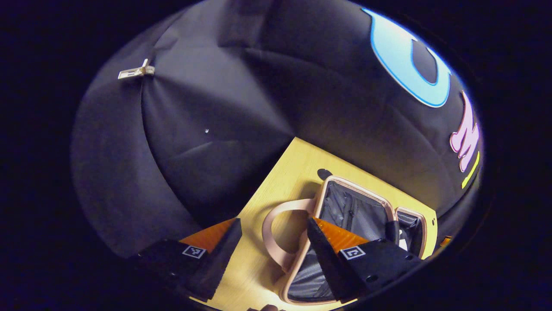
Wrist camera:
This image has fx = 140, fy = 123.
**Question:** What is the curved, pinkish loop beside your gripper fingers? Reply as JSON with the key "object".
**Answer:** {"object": "handle"}

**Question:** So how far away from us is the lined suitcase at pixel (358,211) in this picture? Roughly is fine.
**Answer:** approximately 241mm

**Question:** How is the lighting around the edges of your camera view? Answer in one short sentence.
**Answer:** The edges and corners are almost completely dark.

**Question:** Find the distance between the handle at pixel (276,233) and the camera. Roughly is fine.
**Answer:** approximately 226mm

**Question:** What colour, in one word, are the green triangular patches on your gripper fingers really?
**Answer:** Orange

